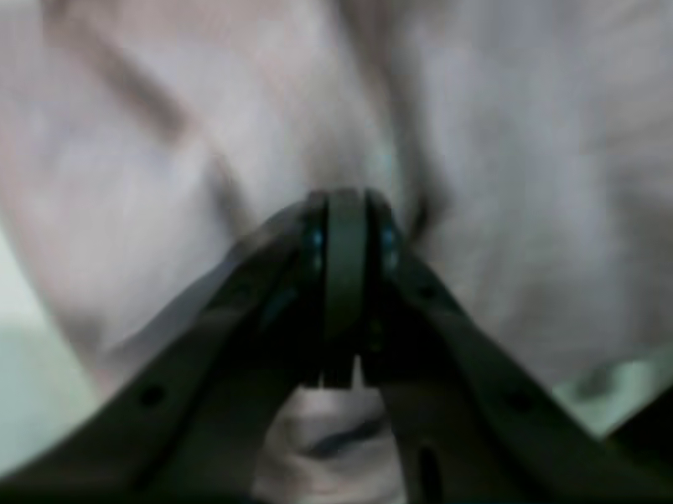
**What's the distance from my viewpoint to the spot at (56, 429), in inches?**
About 4.7 in.

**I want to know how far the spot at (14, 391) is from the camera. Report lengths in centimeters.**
Close to 11.5 cm.

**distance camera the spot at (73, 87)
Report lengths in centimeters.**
It's about 11.0 cm away.

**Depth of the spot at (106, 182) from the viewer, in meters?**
It's about 0.116 m away.

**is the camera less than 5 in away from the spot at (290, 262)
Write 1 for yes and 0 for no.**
1

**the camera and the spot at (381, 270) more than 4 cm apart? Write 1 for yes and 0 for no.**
1

